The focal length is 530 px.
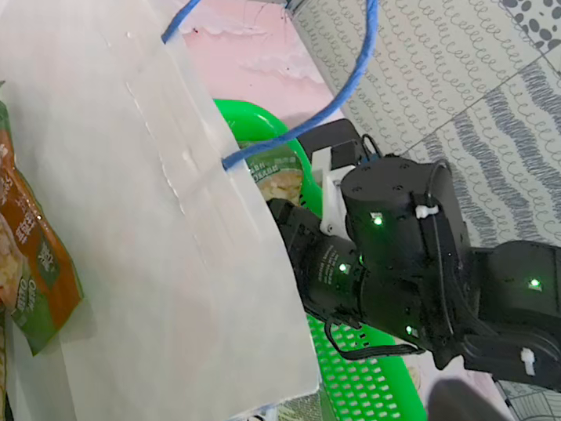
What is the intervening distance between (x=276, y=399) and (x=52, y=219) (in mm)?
224

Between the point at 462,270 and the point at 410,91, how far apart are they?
0.573 meters

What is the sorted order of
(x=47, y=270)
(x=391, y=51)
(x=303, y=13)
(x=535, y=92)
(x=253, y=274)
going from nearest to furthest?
1. (x=253, y=274)
2. (x=47, y=270)
3. (x=535, y=92)
4. (x=391, y=51)
5. (x=303, y=13)

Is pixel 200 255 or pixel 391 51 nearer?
pixel 200 255

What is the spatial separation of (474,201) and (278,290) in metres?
0.692

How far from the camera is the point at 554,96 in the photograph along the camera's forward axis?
2.540 ft

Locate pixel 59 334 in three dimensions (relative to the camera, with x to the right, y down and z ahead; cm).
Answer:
(-15.9, 8.3, 37.2)

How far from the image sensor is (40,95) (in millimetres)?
342

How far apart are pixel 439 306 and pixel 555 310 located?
0.062m

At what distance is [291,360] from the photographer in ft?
0.748

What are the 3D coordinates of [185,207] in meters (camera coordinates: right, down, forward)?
(-0.053, -0.002, 0.286)

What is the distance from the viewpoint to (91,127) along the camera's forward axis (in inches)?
12.86

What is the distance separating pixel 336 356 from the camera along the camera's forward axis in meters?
0.569

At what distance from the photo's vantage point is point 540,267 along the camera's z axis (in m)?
0.389

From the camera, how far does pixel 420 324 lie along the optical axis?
1.294 feet

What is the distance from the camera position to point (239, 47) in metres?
0.789

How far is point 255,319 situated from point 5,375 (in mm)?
232

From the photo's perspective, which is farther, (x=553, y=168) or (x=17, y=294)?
(x=553, y=168)

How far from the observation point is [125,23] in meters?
0.289

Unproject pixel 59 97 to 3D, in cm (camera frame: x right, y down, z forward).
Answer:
(-15.1, -7.1, 33.4)

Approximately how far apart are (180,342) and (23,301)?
145mm

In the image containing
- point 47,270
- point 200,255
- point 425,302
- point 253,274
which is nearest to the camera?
point 253,274

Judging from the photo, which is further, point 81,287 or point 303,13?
point 303,13
